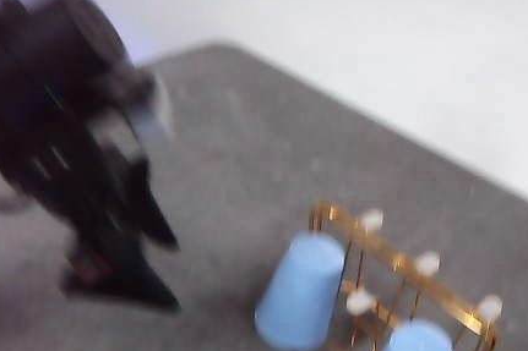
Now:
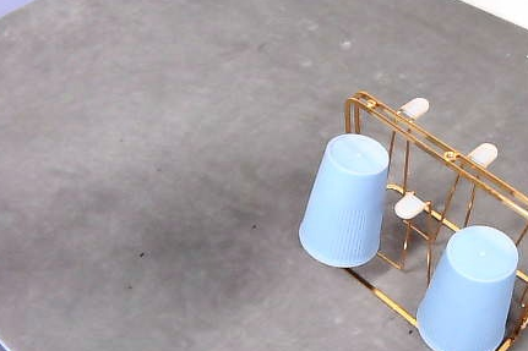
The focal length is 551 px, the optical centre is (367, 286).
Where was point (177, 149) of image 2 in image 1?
hidden
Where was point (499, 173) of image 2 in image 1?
[440, 278]
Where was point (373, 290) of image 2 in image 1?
out of view
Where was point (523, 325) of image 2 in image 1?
out of view
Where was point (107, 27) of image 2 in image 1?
hidden
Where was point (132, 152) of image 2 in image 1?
hidden
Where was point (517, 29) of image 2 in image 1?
[464, 169]
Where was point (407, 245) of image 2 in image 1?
[354, 341]
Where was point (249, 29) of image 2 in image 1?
[230, 142]
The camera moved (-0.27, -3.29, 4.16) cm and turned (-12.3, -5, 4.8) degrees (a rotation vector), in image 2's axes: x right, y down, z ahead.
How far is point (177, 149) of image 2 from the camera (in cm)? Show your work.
Same point in image 1: hidden, so can't triangulate
Estimated depth ≈ 66.8 cm
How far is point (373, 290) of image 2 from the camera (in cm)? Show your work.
Same point in image 1: out of view, so can't triangulate
Estimated depth ≈ 57.5 cm
